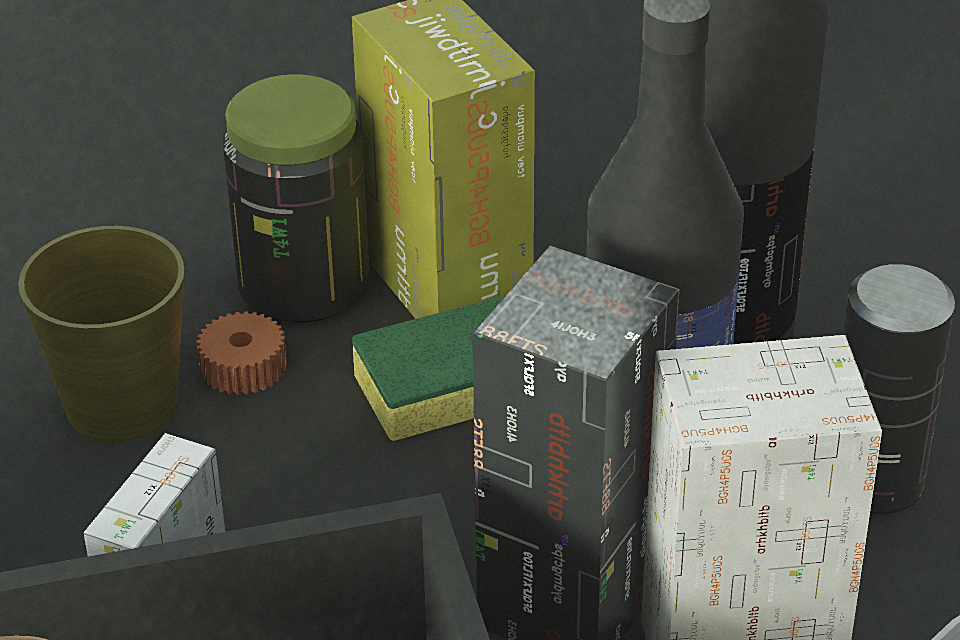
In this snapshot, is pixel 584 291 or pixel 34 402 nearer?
pixel 584 291

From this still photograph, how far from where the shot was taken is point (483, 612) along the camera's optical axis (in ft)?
3.547

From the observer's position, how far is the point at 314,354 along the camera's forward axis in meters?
1.256

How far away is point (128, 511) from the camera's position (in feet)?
3.440

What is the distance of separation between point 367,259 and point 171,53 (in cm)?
30.6

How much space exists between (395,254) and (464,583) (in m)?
0.361

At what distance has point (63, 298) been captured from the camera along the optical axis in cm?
120.2

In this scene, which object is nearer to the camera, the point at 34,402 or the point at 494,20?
the point at 34,402

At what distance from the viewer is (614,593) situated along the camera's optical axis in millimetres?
1048

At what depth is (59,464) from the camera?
1.187 meters

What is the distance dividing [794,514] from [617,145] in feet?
1.633

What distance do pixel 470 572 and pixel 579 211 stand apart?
31.8cm

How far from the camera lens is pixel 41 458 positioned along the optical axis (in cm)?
119.1

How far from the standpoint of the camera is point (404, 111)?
1.188 meters

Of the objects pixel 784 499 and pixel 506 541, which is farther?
pixel 506 541

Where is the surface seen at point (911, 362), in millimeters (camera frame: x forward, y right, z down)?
(1077, 216, 21)

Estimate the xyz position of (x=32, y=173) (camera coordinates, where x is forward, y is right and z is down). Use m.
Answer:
(1.397, -0.290, -0.095)
